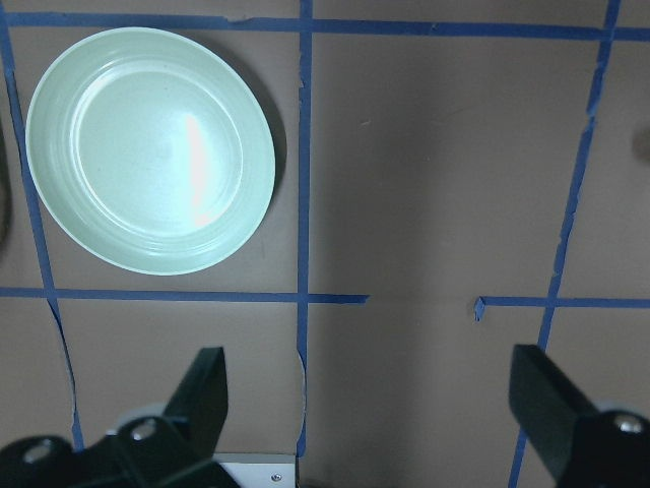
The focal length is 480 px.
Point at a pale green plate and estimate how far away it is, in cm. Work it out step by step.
Pixel: (152, 160)
Edges: (68, 233), (232, 69)
Apparent span = √((232 − 68)² + (233 − 69)²) = 232 px
Real span ≈ 19.7 cm
Depth = focal length × real span ÷ apparent span = 480 × 19.7 ÷ 232 = 40.8 cm
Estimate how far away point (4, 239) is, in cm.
43.1
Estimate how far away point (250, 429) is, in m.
0.509
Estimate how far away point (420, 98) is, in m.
0.391
